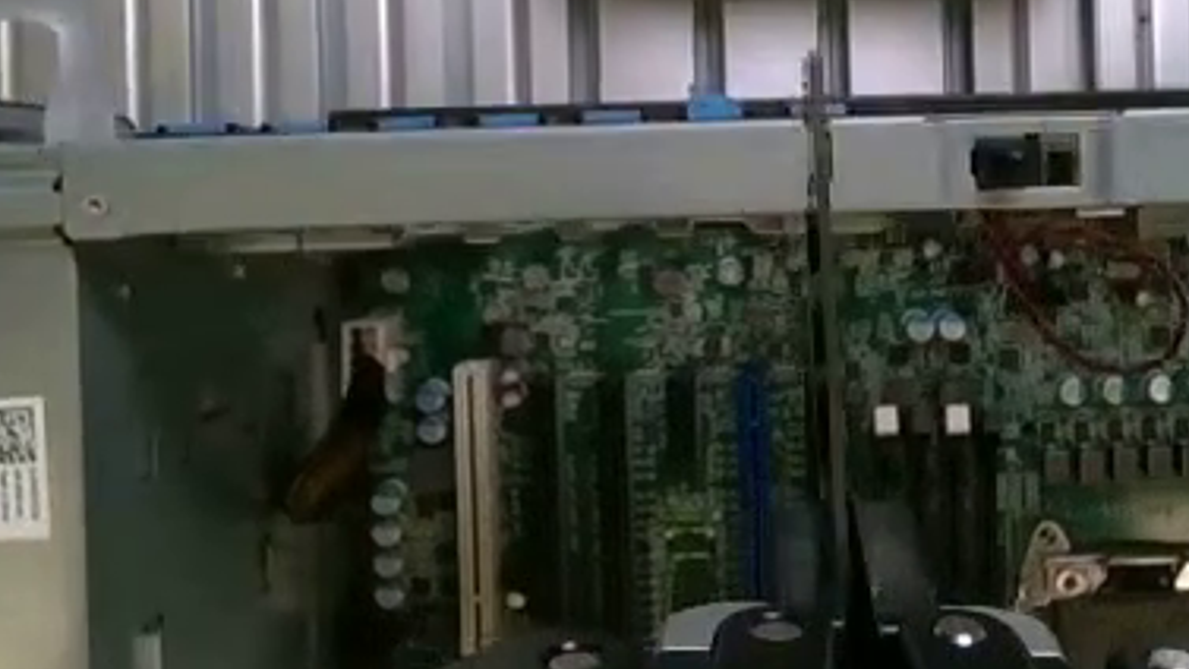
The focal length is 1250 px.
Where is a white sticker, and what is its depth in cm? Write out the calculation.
Position in the image: (11, 459)
Endpoints: (6, 398), (15, 540)
Apparent span = √((15 − 6)² + (540 − 398)²) = 142 px
Actual span ≈ 2.6 cm
Depth = focal length × actual span ÷ apparent span = 1250 × 2.6 ÷ 142 = 22.9 cm
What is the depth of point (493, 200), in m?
0.221
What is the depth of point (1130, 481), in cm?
37.2
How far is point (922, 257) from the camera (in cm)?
37.6
